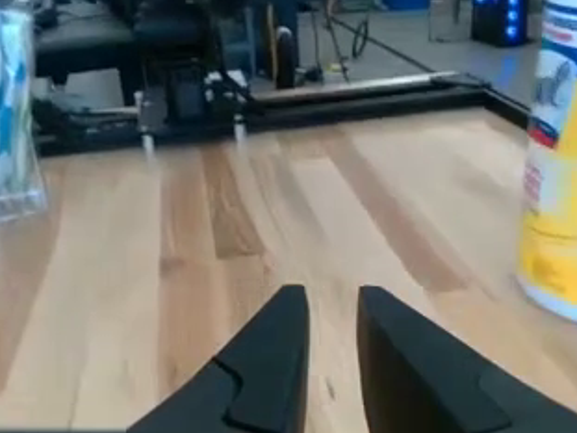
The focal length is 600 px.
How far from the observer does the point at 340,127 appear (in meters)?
0.724

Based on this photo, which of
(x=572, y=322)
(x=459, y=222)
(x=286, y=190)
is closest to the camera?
(x=572, y=322)

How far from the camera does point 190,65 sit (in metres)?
0.682

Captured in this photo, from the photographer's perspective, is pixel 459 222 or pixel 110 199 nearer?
pixel 459 222

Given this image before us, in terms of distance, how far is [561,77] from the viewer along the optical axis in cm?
32.1

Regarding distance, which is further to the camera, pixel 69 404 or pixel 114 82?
pixel 114 82

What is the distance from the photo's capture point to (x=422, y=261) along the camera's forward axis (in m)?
0.438

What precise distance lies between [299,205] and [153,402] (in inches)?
9.84

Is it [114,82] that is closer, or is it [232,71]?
[232,71]

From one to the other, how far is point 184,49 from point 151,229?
261 millimetres

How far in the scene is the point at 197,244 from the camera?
0.480 m

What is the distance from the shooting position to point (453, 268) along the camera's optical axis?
42.9 centimetres

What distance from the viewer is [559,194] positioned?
0.341 m

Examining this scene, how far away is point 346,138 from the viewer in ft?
2.238

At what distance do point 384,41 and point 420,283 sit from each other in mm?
4962

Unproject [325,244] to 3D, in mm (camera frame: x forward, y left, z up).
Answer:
(469, -28, -21)

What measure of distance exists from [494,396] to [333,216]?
0.445 metres

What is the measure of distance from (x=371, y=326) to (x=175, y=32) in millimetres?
610

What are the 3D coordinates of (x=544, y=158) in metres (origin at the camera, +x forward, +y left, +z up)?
(0.346, -0.146, 0.033)

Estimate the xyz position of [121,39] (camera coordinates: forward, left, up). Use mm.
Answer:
(1033, 290, 306)

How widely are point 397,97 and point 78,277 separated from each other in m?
0.485

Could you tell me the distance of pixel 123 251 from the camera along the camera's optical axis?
0.477m

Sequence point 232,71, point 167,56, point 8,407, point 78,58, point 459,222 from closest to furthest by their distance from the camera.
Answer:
point 8,407, point 459,222, point 167,56, point 232,71, point 78,58
